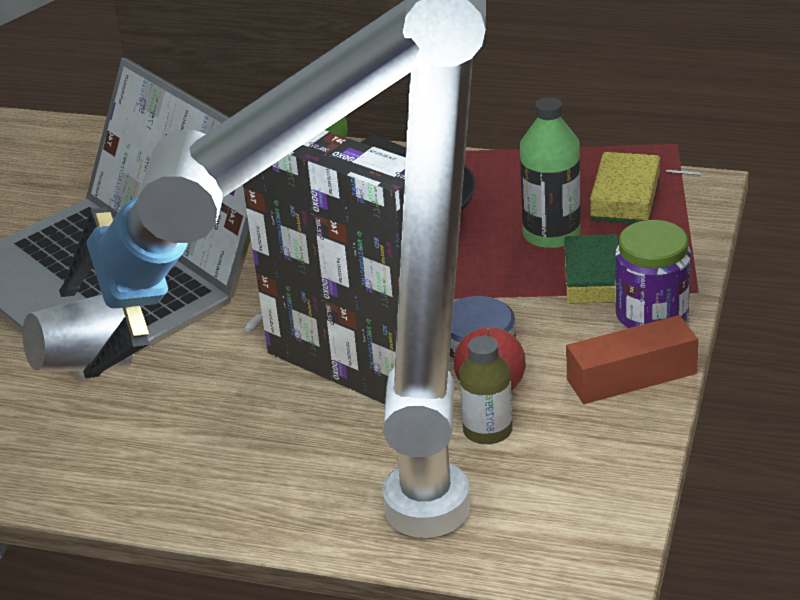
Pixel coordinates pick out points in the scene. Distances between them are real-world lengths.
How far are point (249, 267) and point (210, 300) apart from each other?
0.292 ft

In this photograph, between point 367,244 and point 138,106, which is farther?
point 138,106

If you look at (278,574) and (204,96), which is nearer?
(278,574)

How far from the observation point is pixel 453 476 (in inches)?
66.87

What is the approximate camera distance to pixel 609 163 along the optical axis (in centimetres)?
214.1

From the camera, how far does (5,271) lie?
6.834 ft

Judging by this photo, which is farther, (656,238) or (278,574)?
(656,238)

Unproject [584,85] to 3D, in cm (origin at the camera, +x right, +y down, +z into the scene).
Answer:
(42.5, -49.4, 397.1)

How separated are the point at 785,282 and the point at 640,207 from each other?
132.0cm

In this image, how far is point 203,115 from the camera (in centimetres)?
203.9

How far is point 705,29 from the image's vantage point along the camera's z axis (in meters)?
4.145

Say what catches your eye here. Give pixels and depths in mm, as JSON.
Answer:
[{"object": "cup", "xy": [70, 335], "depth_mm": 1572}, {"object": "jar", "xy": [652, 273], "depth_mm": 1859}]

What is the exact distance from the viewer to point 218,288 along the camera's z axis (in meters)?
2.022

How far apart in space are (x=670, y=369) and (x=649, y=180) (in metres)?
0.346

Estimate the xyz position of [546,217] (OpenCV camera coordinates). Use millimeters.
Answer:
(173, -97, 2037)

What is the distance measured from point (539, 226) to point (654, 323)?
0.251 metres

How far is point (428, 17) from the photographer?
1349 mm

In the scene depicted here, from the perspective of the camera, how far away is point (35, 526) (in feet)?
5.691
